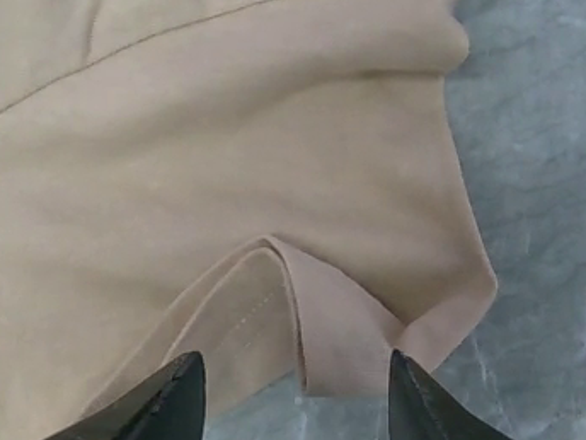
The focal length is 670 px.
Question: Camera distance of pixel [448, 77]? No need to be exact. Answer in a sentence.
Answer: In camera coordinates, pixel [448, 77] has a depth of 206mm.

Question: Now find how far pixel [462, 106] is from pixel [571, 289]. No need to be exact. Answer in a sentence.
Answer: Going straight from pixel [571, 289] to pixel [462, 106] covers 69mm.

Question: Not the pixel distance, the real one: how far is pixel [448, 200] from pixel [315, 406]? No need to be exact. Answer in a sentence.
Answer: distance from pixel [448, 200] to pixel [315, 406] is roughly 76mm

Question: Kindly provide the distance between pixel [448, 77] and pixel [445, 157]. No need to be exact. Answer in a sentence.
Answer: The vector from pixel [448, 77] to pixel [445, 157] has a length of 25mm.

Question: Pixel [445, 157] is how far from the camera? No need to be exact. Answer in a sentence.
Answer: Pixel [445, 157] has a depth from the camera of 202mm.

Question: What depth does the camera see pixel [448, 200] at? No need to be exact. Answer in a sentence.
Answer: Pixel [448, 200] lies at roughly 196mm from the camera.

